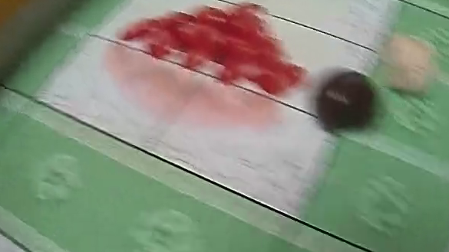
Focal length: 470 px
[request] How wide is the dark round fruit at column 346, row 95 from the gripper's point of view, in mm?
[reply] Just about 23 mm.
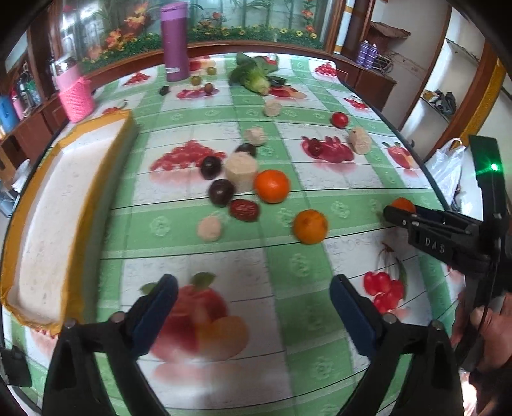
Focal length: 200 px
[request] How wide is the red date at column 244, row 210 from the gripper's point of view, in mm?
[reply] Just about 27 mm.
